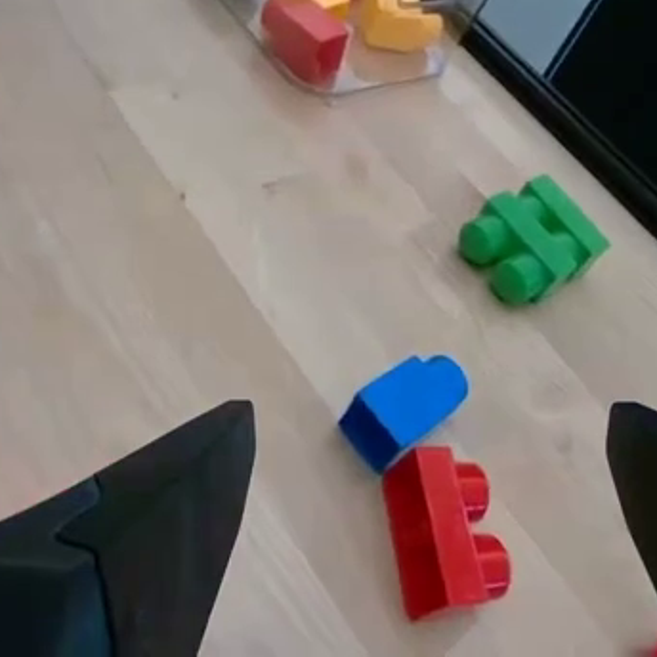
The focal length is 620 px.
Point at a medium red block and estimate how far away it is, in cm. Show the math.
Position in the image: (306, 35)
Opposite edges: (262, 10), (339, 63)
Size in pixels = sqrt((339 - 262)^2 + (63 - 10)^2) = 93 px
Physical size ≈ 6.5 cm
Depth = focal length * physical size / size in pixels = 620 * 6.5 / 93 = 43.3 cm
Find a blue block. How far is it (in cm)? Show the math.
Position in the image: (409, 400)
Opposite edges: (353, 446), (454, 362)
Size in pixels = sqrt((454 - 353)^2 + (446 - 362)^2) = 131 px
Physical size ≈ 6.2 cm
Depth = focal length * physical size / size in pixels = 620 * 6.2 / 131 = 29.3 cm
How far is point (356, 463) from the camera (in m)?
0.283
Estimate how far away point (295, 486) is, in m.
0.268
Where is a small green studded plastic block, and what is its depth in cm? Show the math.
Position in the image: (531, 237)
Opposite edges: (490, 198), (564, 281)
Size in pixels = sqrt((564 - 490)^2 + (281 - 198)^2) = 111 px
Physical size ≈ 6.7 cm
Depth = focal length * physical size / size in pixels = 620 * 6.7 / 111 = 37.4 cm
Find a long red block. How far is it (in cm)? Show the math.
Position in the image: (451, 560)
Opposite edges: (422, 448), (462, 605)
Size in pixels = sqrt((462 - 422)^2 + (605 - 448)^2) = 162 px
Physical size ≈ 6.2 cm
Depth = focal length * physical size / size in pixels = 620 * 6.2 / 162 = 23.7 cm
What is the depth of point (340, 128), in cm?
41.6
